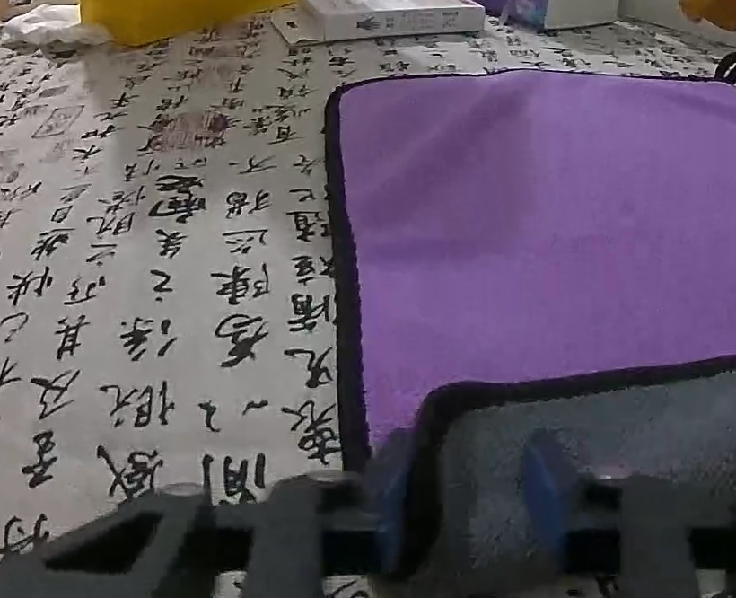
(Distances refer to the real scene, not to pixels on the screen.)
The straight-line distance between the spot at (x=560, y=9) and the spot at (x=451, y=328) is 0.400 metres.
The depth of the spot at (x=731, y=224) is 0.264 metres.
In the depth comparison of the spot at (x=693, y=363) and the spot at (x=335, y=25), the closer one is the spot at (x=693, y=363).
